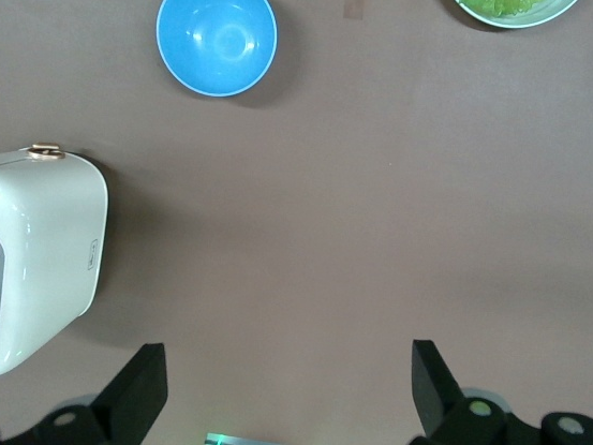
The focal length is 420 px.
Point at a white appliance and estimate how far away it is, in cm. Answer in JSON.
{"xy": [39, 198], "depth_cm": 41.6}
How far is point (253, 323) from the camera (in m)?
0.593
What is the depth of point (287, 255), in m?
0.571
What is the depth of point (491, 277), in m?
0.577
